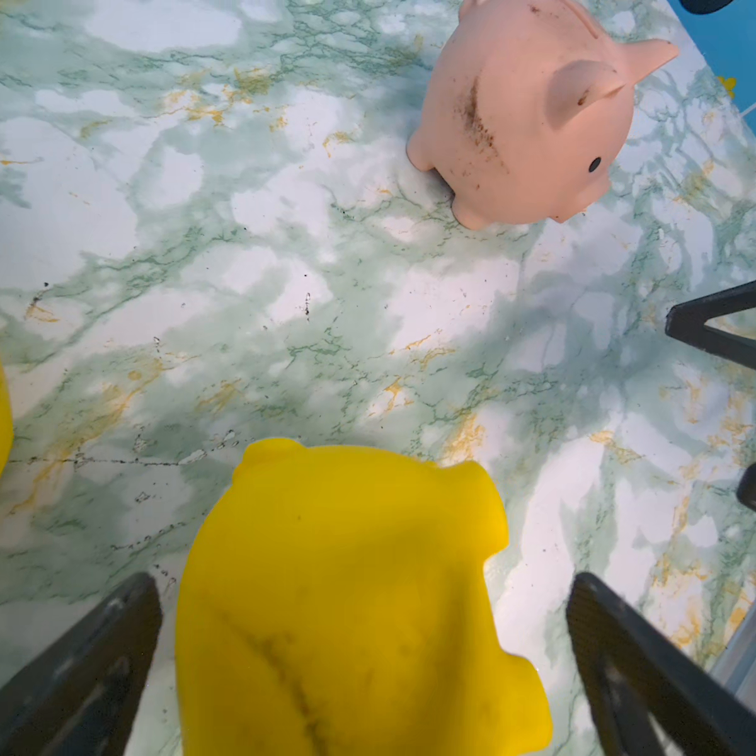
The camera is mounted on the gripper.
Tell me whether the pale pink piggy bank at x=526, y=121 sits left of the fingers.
No.
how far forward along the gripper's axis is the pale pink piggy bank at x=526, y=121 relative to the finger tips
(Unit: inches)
Around 7in to go.
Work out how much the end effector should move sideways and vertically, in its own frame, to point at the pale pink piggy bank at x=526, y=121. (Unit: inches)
Go 3in right and 4in up.
